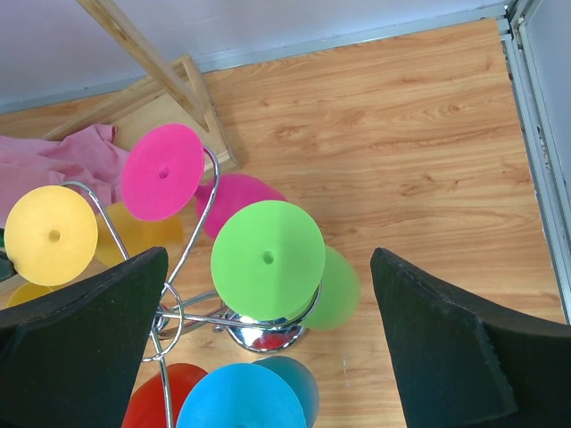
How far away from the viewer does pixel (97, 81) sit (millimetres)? 743
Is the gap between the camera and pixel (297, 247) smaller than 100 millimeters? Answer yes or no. no
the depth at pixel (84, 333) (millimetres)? 88
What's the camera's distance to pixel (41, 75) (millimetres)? 717
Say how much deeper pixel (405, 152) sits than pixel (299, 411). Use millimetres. 357
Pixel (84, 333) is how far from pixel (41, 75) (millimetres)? 837
